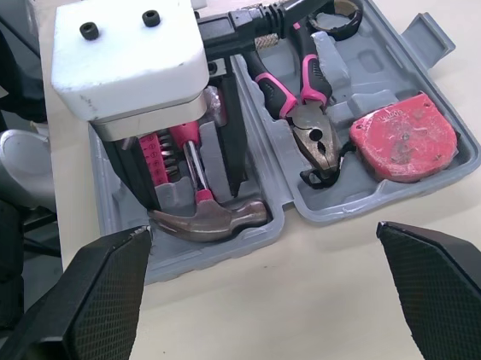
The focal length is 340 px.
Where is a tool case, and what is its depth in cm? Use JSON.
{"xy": [377, 68], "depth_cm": 25.1}
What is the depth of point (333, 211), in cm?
20.4
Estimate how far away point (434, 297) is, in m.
0.072
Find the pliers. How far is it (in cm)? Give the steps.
Position in the image: (313, 132)
Edges: (272, 116), (332, 93)
Apparent span = √((332 - 272)² + (116 - 93)²) = 64 px
Physical span ≈ 4.6 cm
Depth = focal length × physical span / apparent span = 340 × 4.6 / 64 = 24.4 cm
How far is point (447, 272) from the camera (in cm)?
6.7
